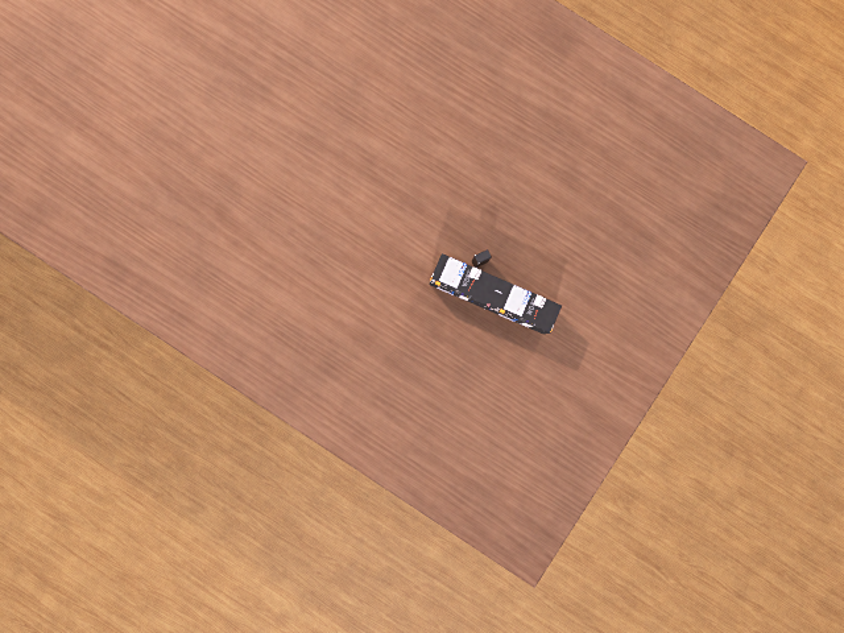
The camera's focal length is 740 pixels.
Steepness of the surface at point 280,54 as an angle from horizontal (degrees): 0°
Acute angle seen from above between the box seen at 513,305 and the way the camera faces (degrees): 66°
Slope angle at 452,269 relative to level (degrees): 0°
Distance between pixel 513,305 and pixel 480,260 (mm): 59 millimetres
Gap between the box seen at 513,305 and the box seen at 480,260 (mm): 5 millimetres
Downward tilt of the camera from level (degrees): 87°
